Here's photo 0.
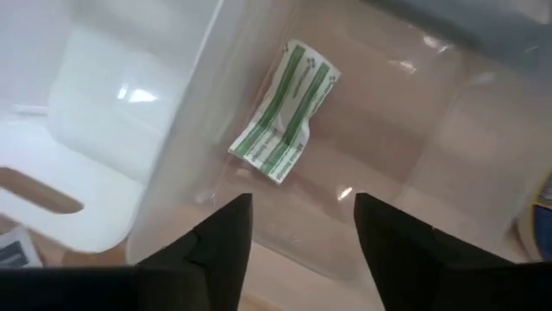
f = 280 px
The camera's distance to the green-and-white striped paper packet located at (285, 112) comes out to 189 millimetres.
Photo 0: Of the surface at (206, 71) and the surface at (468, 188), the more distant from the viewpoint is the surface at (468, 188).
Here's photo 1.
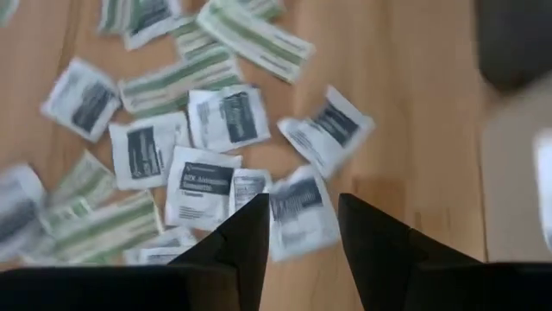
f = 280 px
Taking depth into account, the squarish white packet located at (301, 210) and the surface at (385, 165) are 66 millimetres apart.
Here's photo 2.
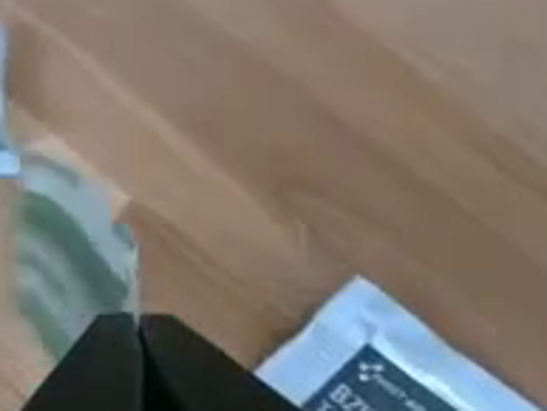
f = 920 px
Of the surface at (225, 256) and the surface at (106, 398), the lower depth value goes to the surface at (106, 398).
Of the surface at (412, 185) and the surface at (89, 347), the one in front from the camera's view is the surface at (89, 347).
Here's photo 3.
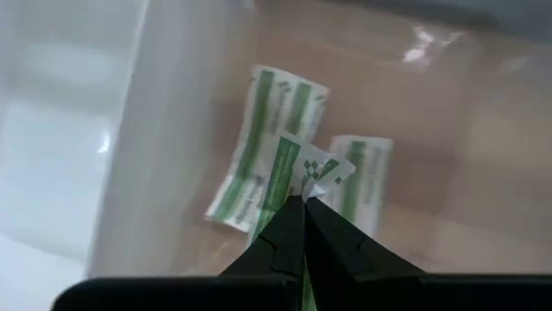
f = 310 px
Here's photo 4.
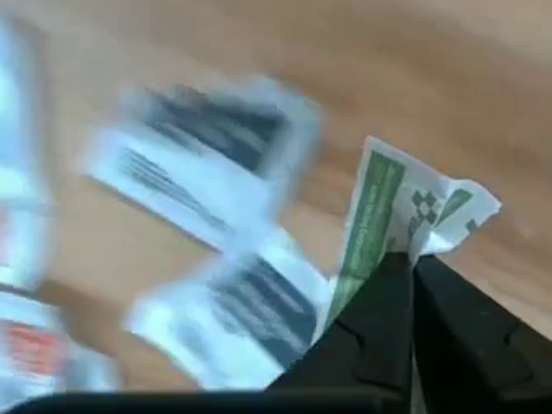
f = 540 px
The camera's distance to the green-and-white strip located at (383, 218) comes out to 146 millimetres.
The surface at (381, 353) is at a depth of 65 millimetres.
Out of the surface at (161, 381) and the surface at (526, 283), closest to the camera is the surface at (526, 283).
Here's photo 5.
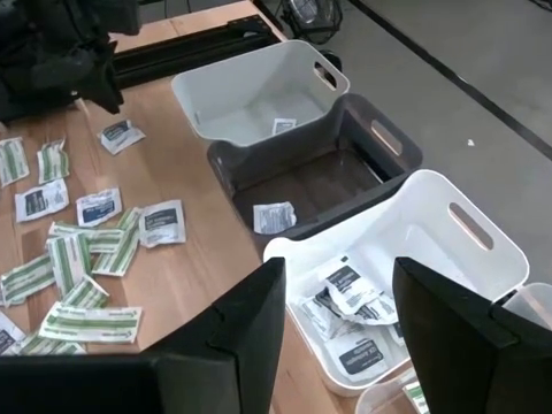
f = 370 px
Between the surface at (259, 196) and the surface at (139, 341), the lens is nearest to the surface at (139, 341).
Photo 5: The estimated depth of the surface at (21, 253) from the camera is 424 millimetres.
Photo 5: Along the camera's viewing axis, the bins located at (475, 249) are 337 millimetres out.
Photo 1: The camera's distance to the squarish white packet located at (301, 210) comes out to 193 millimetres.
